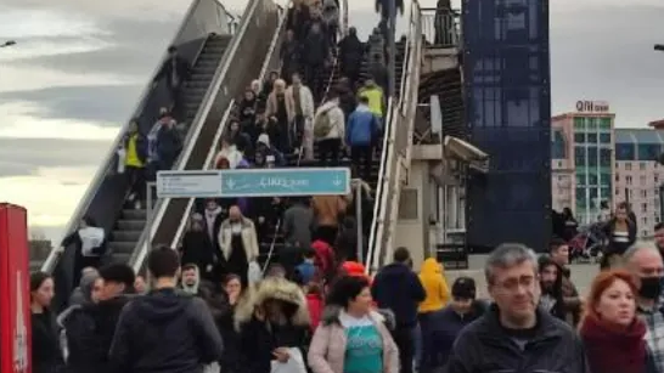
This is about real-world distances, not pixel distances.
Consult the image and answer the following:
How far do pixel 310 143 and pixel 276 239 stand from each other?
9.97 ft

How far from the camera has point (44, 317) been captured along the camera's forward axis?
32.5ft

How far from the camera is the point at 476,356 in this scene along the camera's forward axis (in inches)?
213

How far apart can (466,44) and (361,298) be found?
112 feet

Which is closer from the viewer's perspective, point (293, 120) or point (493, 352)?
point (493, 352)

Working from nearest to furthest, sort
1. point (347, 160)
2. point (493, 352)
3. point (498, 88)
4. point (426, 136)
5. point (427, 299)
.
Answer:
point (493, 352) < point (427, 299) < point (347, 160) < point (426, 136) < point (498, 88)

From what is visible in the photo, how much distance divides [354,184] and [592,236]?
95.3ft

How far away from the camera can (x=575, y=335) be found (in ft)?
18.1

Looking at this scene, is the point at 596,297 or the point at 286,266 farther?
the point at 286,266

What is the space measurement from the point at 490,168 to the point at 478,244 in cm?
248

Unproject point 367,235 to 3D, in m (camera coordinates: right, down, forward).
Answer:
(0.55, 0.74, 21.86)

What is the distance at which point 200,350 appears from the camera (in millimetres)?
8402

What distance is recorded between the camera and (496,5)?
142 ft

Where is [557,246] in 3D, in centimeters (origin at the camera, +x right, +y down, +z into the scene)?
(209, 55, 1320)

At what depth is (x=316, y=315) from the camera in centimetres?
1348

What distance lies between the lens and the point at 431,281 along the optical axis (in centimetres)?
1628

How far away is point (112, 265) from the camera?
31.2ft

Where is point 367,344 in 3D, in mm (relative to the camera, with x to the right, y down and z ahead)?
(246, 1086, 9793)

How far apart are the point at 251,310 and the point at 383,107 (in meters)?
16.8

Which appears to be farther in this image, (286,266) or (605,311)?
(286,266)

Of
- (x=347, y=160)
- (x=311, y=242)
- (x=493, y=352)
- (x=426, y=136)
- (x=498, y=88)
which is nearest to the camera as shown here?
(x=493, y=352)

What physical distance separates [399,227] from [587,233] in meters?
26.3

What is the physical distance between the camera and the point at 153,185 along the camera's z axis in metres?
19.7
